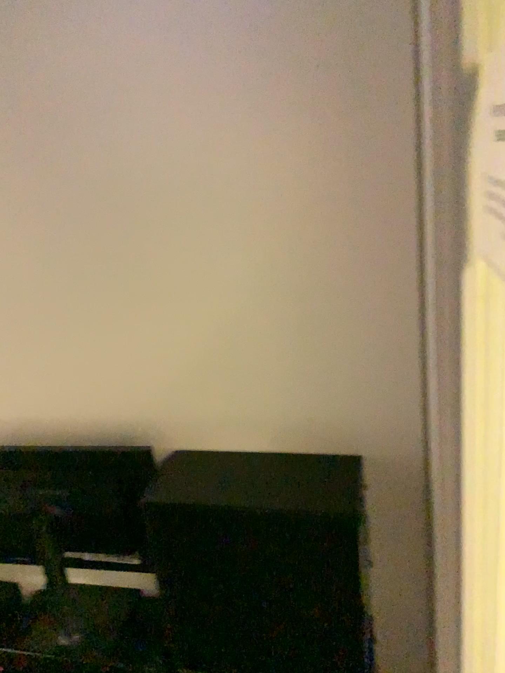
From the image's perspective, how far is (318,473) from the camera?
3.99ft

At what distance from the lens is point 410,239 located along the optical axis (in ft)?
3.56

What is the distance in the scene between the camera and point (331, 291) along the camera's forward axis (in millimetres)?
1152

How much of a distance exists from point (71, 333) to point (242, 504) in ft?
1.87

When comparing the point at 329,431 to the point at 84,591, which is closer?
the point at 329,431

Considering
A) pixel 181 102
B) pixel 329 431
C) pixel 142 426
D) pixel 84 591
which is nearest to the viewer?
pixel 181 102

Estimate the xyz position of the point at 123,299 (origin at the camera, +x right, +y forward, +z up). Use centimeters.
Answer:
(-29, 127, 7)

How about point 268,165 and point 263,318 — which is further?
point 263,318

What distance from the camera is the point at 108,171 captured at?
118 cm

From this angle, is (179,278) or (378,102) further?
(179,278)

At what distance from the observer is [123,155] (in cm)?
116

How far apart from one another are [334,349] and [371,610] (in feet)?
2.30

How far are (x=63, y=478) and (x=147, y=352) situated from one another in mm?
385

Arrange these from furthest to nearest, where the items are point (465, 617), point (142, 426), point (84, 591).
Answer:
point (84, 591) > point (142, 426) > point (465, 617)

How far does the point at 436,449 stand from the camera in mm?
953

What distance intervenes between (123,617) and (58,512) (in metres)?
0.35

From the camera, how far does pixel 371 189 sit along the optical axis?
3.51ft

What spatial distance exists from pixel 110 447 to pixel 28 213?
0.60 m

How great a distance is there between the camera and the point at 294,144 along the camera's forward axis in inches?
42.2

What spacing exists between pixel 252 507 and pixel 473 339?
60 centimetres

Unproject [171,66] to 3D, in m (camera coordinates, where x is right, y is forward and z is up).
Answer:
(-0.15, 1.08, 0.51)

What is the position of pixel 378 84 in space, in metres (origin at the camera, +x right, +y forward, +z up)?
(0.23, 1.00, 0.44)

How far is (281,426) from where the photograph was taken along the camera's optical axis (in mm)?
1284
